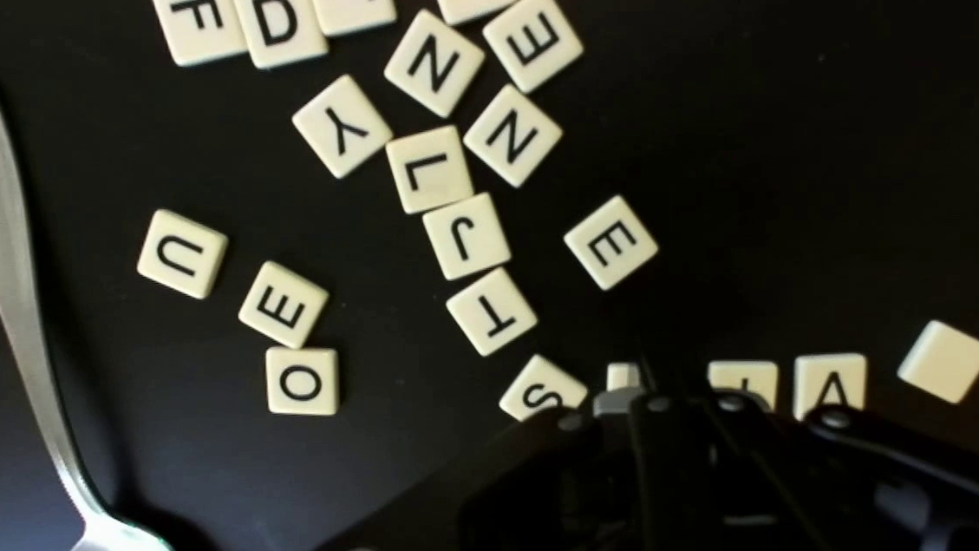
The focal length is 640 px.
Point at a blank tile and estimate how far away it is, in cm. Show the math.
Pixel: (945, 361)
Endpoints: (914, 344), (976, 379)
Size in pixels = sqrt((976 - 914)^2 + (379 - 344)^2) = 71 px
True size: about 2.1 cm
Distance = focal length * true size / size in pixels = 640 * 2.1 / 71 = 18.9 cm
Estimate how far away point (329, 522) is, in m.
0.192
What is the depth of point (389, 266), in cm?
17.4
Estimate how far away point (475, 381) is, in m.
0.181
